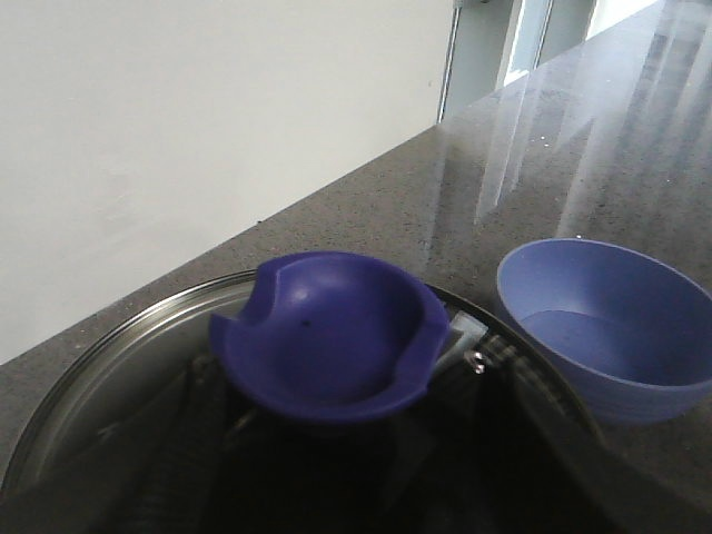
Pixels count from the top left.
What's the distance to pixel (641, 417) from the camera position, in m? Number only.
0.315
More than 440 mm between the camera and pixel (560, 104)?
Yes
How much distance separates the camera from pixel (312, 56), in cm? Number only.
50.9
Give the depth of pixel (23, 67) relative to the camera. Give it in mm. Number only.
308
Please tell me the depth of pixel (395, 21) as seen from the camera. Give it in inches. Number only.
23.8
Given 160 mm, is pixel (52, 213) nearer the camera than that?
No
